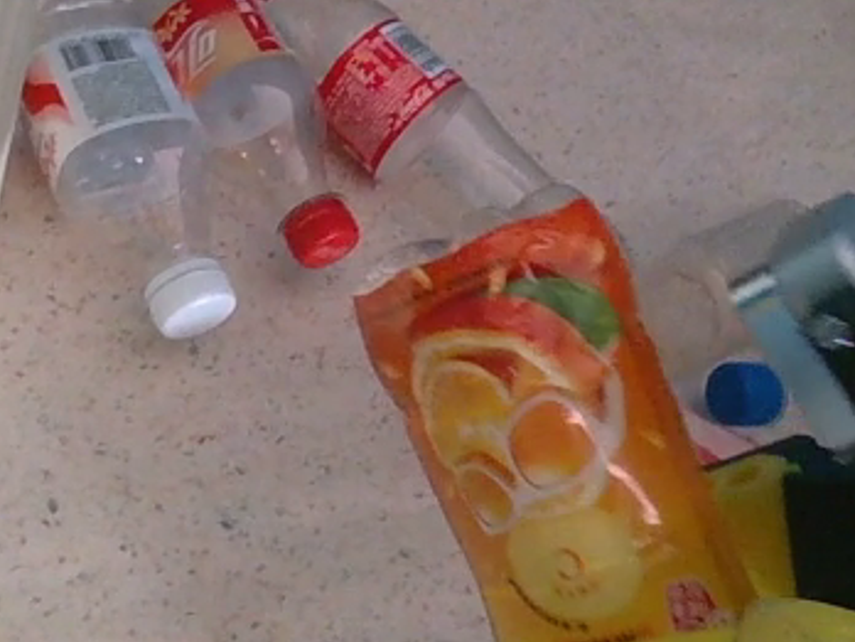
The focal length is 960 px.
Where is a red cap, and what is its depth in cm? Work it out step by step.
Position in the image: (320, 229)
Opposite edges: (288, 247), (352, 215)
Apparent span = sqrt((352 - 288)**2 + (247 - 215)**2) = 72 px
Actual span ~ 3.0 cm
Depth = focal length * actual span / apparent span = 960 * 3.0 / 72 = 40.0 cm
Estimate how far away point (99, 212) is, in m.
0.369
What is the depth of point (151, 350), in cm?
38.7
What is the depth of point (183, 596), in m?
0.342
